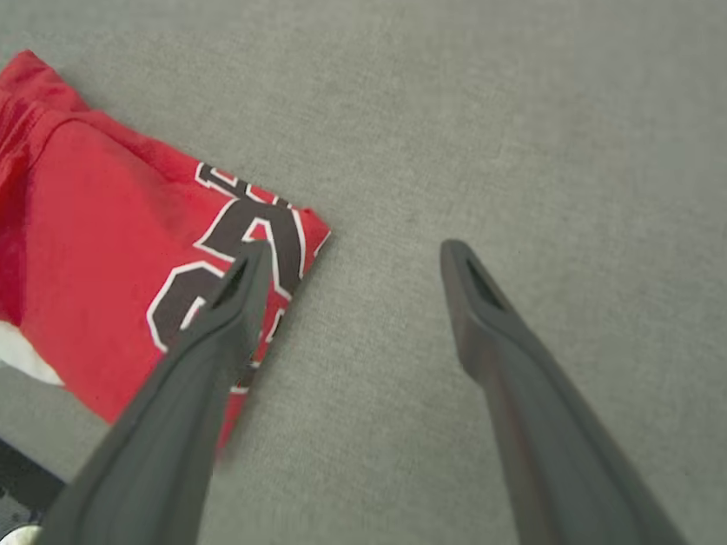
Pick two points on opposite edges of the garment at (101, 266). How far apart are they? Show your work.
Real span ≈ 13.1 cm
Opposite edges: (47, 364), (169, 146)
Span in pixels = √((169 − 47)² + (364 − 146)²) = 250 px
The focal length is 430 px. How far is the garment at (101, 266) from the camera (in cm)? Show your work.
Distance = focal length × real span / span in pixels = 430 × 13.1 / 250 = 22.5 cm
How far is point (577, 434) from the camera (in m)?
0.061
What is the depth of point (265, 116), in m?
0.258
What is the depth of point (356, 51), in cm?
26.9
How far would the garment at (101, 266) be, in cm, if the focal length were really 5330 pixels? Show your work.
Distance = focal length × real span / span in pixels = 5330 × 13.1 / 250 = 279.3 cm
